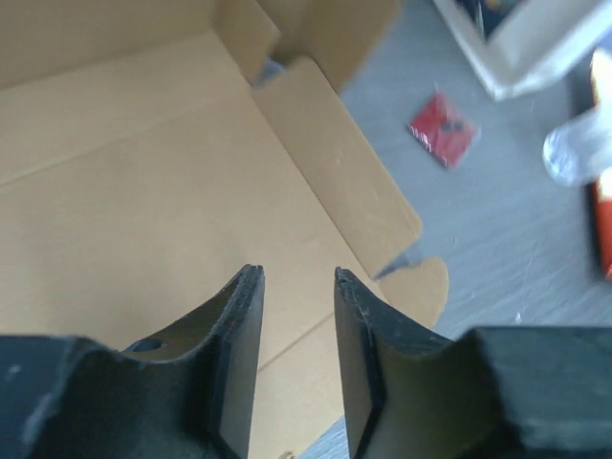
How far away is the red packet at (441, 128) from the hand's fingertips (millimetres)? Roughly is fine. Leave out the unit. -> 279
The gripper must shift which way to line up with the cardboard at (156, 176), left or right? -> left
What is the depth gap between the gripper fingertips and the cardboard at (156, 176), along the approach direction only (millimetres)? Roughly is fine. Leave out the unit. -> 111
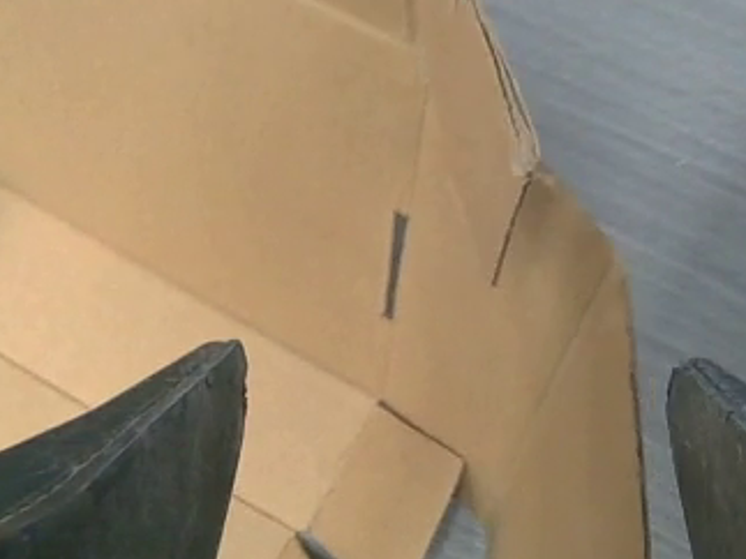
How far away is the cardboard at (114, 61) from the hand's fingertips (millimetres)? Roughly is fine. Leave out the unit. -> 170
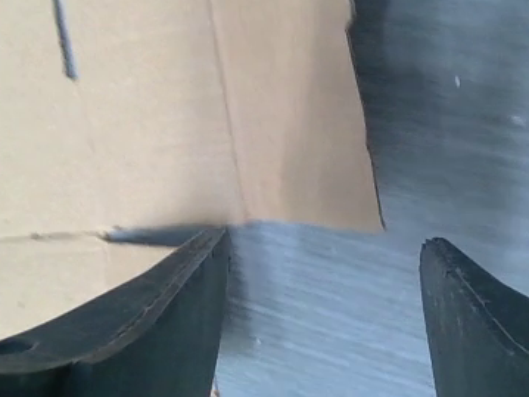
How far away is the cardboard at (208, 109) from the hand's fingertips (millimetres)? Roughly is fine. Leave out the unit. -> 79
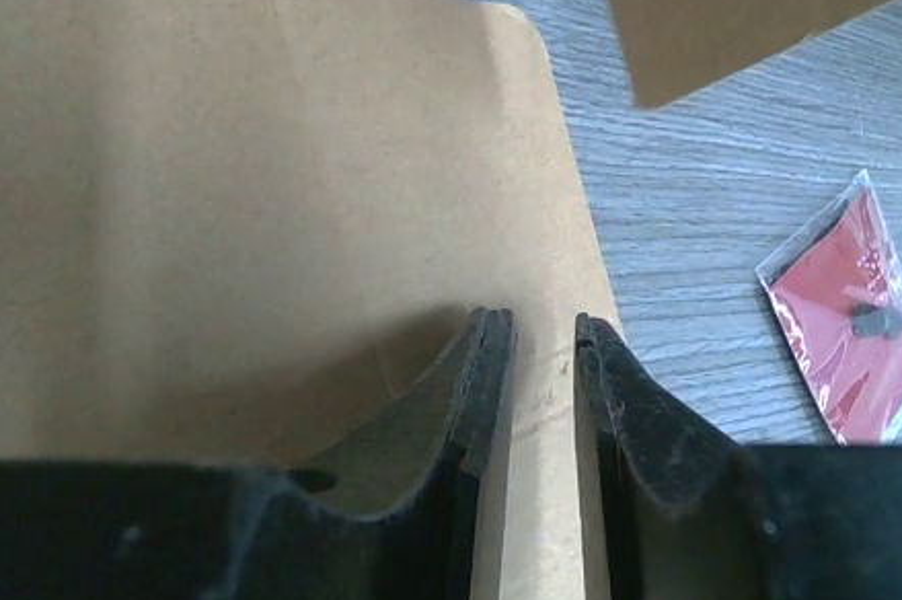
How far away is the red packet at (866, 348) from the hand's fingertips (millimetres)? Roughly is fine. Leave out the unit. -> 126
